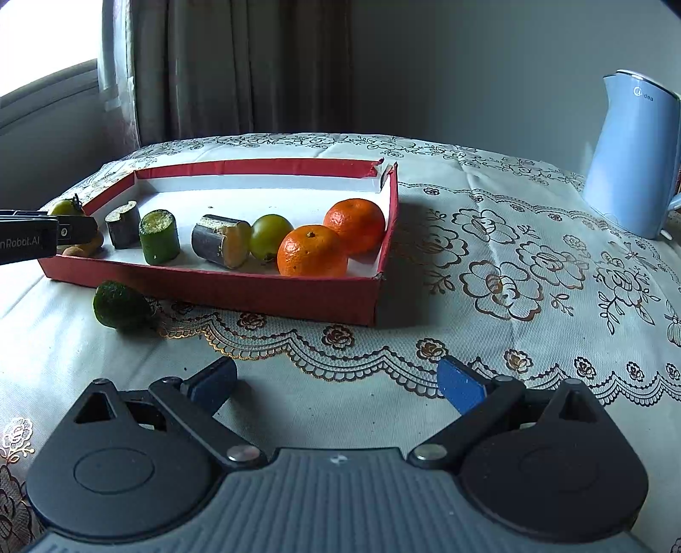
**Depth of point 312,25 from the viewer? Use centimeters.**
About 86.6 centimeters.

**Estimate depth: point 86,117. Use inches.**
About 22.9 inches.

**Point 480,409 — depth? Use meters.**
About 0.071 meters.

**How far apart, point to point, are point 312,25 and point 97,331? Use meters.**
About 1.187 meters.

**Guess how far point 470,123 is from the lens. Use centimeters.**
About 94.3 centimeters.

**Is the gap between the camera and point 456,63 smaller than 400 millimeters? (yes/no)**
No.

